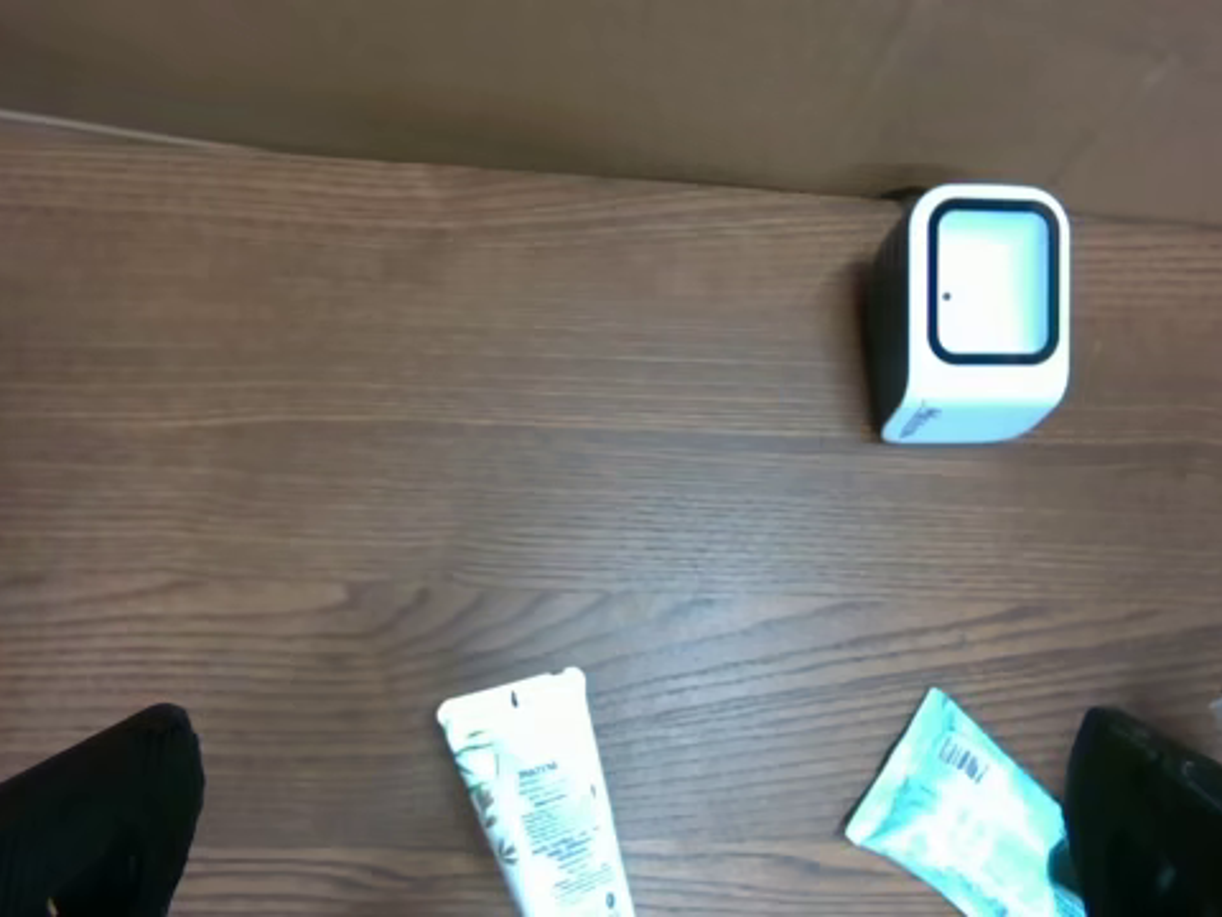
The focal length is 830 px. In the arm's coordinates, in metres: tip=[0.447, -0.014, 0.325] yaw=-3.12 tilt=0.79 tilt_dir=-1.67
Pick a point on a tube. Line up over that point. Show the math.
Tube: pixel (518, 727)
Spot straight below the gripper: (535, 744)
Gap right in the picture ≈ -0.008 m
Gap up in the picture ≈ 0.007 m
Picture right, in the arm's axes = (cos(yaw), sin(yaw)) = (cos(-3.12), sin(-3.12)) = (-1.000, -0.022)
Picture up, in the arm's axes = (-sin(yaw), cos(yaw)) = (0.022, -1.000)
Move = gap right × picture right + gap up × picture up = -0.008 × (-1.000, -0.022) + 0.007 × (0.022, -1.000) = (0.008, -0.007) m
Goal = tip + move = (0.447, -0.014) + (0.008, -0.007) = (0.455, -0.021) m
Length of the move = √(0.008² + (-0.007)²) = 0.011 m
Lined up before moving (within 0.02 m)? 0.011 < 0.02, so yes
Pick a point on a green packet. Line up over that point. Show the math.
Green packet: pixel (958, 816)
Spot straight below the gripper: (535, 744)
Gap right in the picture ≈ 0.214 m
Gap up in the picture ≈ -0.033 m
Picture right, in the arm's axes = (cos(yaw), sin(yaw)) = (cos(-3.12), sin(-3.12)) = (-1.000, -0.022)
Picture up, in the arm's axes = (-sin(yaw), cos(yaw)) = (0.022, -1.000)
Move = gap right × picture right + gap up × picture up = 0.214 × (-1.000, -0.022) + (-0.033) × (0.022, -1.000) = (-0.215, 0.028) m
Goal = tip + move = (0.447, -0.014) + (-0.215, 0.028) = (0.232, 0.014) m
Length of the move = √((-0.215)² + 0.028²) = 0.217 m
Lined up before moving (within 0.02 m)? 0.217 ≥ 0.02, so no
